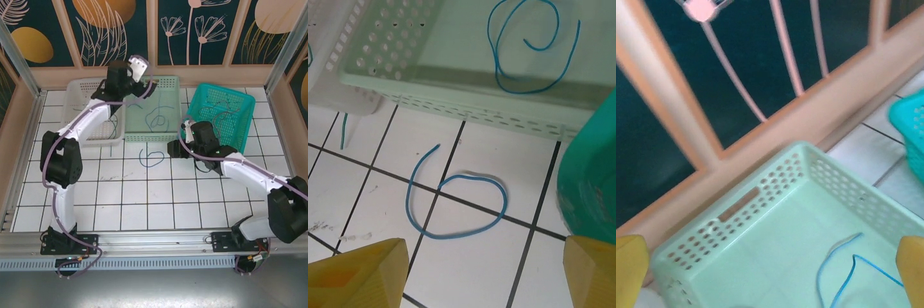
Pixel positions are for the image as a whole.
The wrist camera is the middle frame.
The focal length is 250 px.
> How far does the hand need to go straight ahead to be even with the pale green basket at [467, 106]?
Only counting the approach direction, the pale green basket at [467, 106] is forward of the fingertip plane by 103 millimeters.
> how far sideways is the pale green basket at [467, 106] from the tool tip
For the fingers to line up with the pale green basket at [467, 106], the hand should shift 11 millimeters left.
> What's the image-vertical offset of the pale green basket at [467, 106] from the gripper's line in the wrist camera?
The up/down offset of the pale green basket at [467, 106] from the tool axis, in the gripper's own frame, is 26 millimeters up.
